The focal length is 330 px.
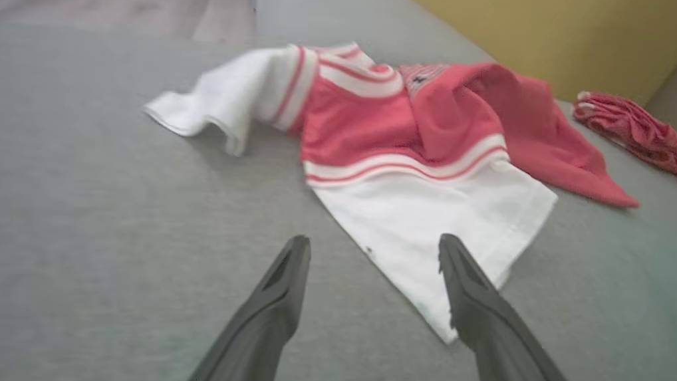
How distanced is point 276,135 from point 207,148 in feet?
0.156

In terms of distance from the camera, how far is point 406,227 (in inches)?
7.81

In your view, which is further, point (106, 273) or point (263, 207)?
point (263, 207)

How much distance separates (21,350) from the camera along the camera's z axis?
0.124 m

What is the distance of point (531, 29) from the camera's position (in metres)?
0.747

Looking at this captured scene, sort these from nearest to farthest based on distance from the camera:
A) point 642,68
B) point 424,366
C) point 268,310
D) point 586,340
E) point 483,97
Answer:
point 268,310
point 424,366
point 586,340
point 483,97
point 642,68

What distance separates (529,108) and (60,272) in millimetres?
321

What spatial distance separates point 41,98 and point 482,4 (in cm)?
104.8

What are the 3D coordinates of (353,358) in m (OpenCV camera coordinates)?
(0.007, 0.078, 0.144)

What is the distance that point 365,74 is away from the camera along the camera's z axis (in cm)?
23.5

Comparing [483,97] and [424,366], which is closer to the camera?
[424,366]

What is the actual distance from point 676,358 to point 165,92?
41.1 cm

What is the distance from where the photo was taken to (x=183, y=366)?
0.130 metres

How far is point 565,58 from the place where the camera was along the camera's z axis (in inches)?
26.19

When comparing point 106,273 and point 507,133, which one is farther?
point 507,133

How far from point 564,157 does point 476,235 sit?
16.9 cm

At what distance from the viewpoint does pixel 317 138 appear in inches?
8.44

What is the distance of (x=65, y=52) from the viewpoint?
306mm

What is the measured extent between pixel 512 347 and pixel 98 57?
1.229 feet

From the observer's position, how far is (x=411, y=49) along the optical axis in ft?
2.171

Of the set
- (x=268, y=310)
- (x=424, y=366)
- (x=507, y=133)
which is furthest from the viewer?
(x=507, y=133)

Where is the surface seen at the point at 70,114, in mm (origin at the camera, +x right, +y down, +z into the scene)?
(-175, -49, 229)

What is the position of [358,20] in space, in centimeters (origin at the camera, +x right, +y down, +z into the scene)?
(4.4, -35.0, 69.6)
